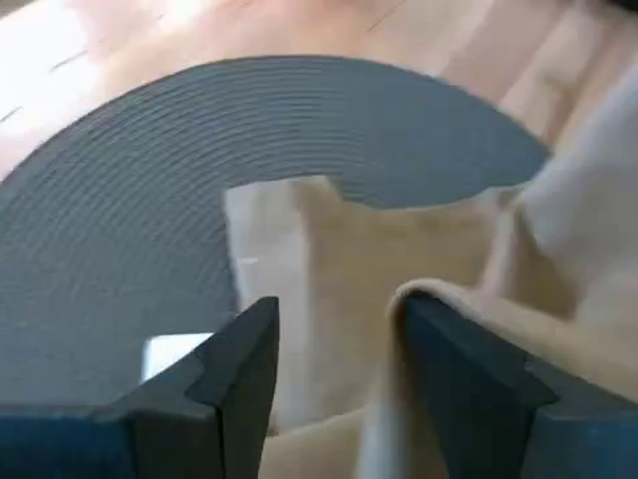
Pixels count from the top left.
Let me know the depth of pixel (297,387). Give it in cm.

17.8

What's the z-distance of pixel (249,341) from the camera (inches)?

3.1

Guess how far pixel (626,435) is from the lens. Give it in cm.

4.5

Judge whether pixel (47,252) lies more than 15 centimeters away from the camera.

yes

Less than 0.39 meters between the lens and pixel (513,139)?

yes

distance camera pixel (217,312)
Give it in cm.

20.3

